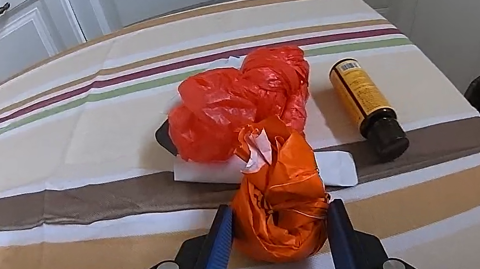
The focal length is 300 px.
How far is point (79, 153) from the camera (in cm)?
18.1
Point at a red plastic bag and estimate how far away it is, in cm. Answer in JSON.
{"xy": [241, 98], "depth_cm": 13.4}
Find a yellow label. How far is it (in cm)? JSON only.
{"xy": [365, 104], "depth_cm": 16.1}
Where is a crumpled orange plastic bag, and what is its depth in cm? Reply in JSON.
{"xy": [283, 181], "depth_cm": 11.2}
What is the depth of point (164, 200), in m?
0.152
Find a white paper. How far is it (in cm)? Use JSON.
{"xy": [339, 170], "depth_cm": 15.4}
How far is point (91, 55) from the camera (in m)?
0.285
